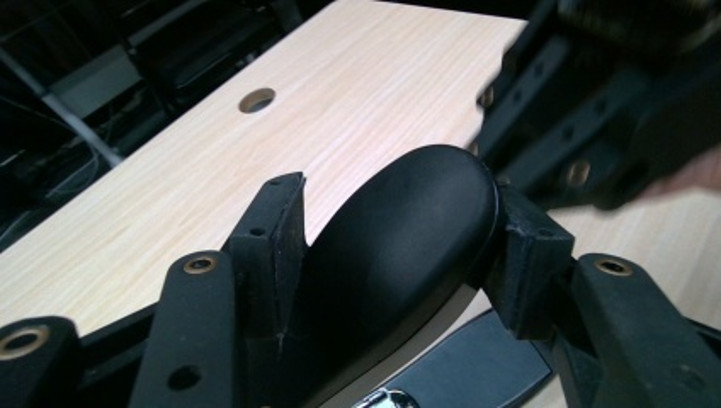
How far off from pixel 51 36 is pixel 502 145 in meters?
2.105

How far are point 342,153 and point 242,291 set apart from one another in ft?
0.973

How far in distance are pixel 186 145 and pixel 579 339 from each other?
18.12 inches

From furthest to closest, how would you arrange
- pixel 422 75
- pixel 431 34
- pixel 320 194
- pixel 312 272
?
pixel 431 34 → pixel 422 75 → pixel 320 194 → pixel 312 272

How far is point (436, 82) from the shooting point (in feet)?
1.295

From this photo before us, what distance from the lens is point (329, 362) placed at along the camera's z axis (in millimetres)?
85

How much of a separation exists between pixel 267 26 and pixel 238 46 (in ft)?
0.396

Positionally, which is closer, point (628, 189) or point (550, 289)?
point (550, 289)

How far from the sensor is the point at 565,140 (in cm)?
10.4

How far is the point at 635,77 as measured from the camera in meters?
0.091

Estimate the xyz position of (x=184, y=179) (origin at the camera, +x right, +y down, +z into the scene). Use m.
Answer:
(-0.192, -0.027, 0.402)

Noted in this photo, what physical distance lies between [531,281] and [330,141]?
32.1 centimetres

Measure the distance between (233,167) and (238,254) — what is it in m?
0.340

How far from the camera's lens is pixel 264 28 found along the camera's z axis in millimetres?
1148

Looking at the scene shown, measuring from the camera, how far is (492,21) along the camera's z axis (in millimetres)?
441

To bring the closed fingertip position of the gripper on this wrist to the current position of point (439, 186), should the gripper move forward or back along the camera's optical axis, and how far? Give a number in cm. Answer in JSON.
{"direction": "back", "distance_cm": 2.4}

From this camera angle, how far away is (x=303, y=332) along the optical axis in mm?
91

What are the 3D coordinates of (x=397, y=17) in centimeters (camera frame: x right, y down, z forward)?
(5.0, -25.4, 50.0)

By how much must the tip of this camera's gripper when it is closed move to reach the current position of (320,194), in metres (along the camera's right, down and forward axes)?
(-0.046, -0.011, 0.225)

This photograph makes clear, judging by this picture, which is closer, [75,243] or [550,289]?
[550,289]

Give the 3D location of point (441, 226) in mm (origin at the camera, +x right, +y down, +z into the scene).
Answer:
(18, 5, 83)

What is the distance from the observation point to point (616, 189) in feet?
0.322

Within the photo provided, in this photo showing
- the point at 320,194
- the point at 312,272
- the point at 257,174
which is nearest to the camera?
the point at 312,272

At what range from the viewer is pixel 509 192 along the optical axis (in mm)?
109

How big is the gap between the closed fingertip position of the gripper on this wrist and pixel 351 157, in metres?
0.251

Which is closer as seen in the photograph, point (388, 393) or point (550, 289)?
point (550, 289)

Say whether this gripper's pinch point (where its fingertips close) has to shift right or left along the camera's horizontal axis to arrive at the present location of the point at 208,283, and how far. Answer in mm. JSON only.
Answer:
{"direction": "left", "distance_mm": 37}
